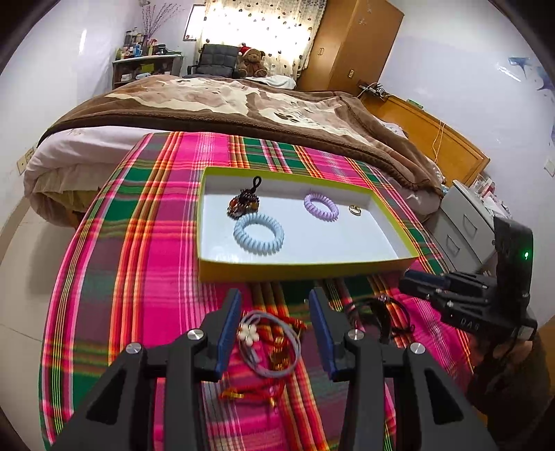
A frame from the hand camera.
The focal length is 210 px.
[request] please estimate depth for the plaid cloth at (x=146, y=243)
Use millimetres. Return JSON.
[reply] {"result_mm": 188}
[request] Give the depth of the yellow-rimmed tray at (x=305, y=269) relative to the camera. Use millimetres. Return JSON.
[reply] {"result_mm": 191}
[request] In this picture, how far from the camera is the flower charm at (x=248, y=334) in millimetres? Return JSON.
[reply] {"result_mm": 144}
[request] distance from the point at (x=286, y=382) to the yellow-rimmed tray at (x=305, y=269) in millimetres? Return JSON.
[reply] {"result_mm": 101}
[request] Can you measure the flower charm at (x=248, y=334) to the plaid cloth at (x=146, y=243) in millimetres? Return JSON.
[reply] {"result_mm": 136}
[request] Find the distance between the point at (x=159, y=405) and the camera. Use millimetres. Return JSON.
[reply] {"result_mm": 99}
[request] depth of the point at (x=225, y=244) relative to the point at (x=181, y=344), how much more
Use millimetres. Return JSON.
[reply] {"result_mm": 148}
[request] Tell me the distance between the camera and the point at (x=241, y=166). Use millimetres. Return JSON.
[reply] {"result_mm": 335}
